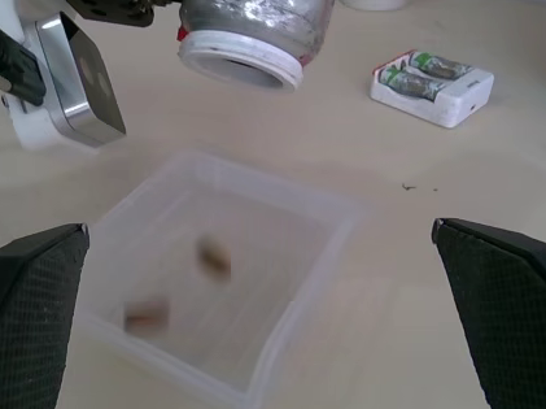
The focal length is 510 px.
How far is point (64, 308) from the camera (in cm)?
8.8
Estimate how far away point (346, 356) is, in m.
0.217
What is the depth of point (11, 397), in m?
0.067
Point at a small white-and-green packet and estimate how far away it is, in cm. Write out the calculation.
Position in the image: (433, 87)
Endpoints: (374, 71), (484, 104)
Span in pixels = √((484 − 374)² + (104 − 71)²) = 115 px
True span ≈ 8.8 cm
Distance from the camera = focal length × true span / span in pixels = 510 × 8.8 / 115 = 39.0 cm
